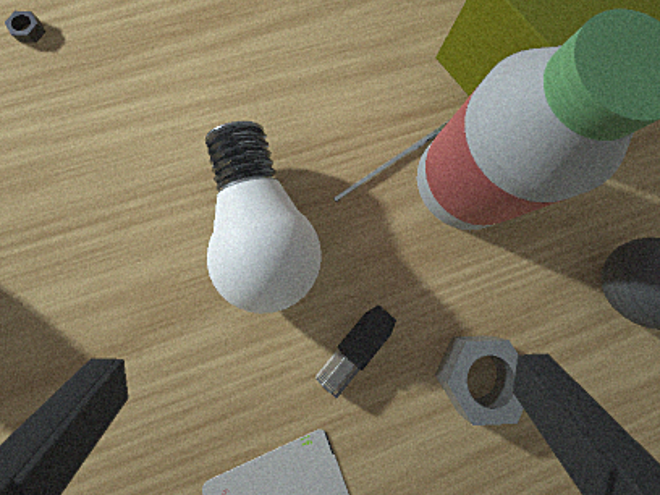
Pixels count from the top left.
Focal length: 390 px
- What distance is the ball @ (659, 283) from the camera at, in centimeters?
- The ball @ (659, 283) sits about 15.6 centimetres away.
- Estimate the camera's range to the bottle @ (554, 120). Measure in centimeters.
- Estimated at 10.2 centimetres.
- What's the extra depth of point (256, 70) beyond the bulb @ (256, 225), in centimeters?
- Just about 5.1 centimetres.
- Say whether the plug @ (356, 350) is located less than 40 centimetres from the camera that shot this.
- yes
- How far into the scene is point (139, 259), counting from the camera, in centimeters?
- Roughly 18.1 centimetres from the viewpoint.
- What's the spatial distance between point (335, 193) and the bottle @ (554, 120), in centimeters?
- Best guess: 10.5 centimetres.
